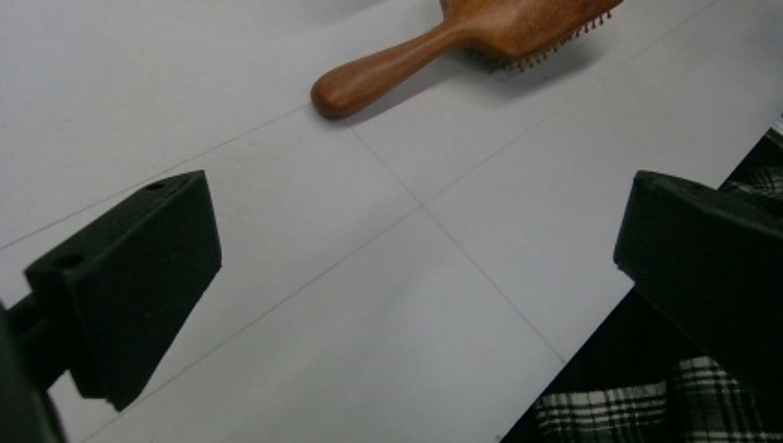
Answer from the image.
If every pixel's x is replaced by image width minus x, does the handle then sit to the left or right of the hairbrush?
right
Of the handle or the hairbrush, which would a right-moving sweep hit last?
the hairbrush
